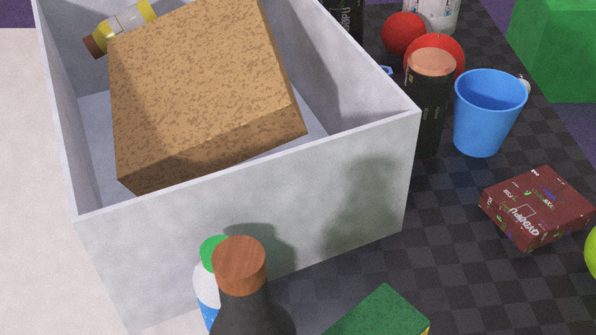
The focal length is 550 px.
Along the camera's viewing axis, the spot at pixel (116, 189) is sixty-six centimetres out.
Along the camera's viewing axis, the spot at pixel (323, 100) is sixty-nine centimetres out.
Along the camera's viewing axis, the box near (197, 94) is fifty-seven centimetres out.
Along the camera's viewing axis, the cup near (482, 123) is sixty-three centimetres out.
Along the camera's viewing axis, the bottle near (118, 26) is sixty-seven centimetres out.
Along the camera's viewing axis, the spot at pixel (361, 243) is fifty-nine centimetres out.
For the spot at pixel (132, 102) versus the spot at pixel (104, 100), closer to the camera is the spot at pixel (132, 102).
